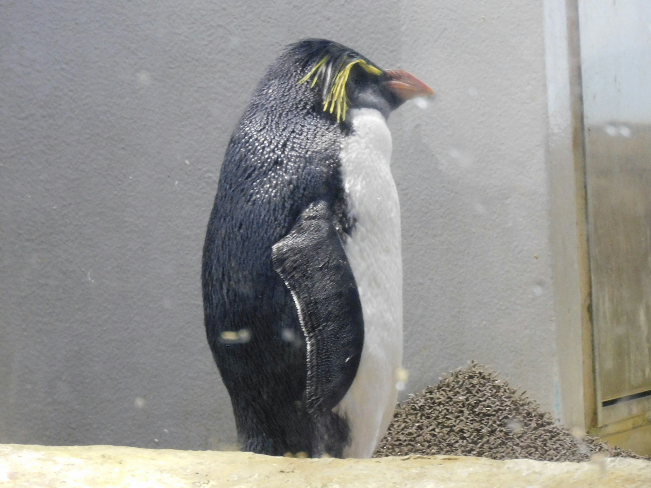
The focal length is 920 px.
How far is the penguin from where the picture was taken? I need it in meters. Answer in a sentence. The penguin has a depth from the camera of 0.92 metres.
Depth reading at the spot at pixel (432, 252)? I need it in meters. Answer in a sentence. The z-distance from the camera to the spot at pixel (432, 252) is 1.34 metres.
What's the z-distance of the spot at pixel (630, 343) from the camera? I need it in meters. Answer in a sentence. The camera's distance to the spot at pixel (630, 343) comes out to 1.32 metres.
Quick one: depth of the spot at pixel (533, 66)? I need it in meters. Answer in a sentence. The spot at pixel (533, 66) sits 1.36 metres from the camera.
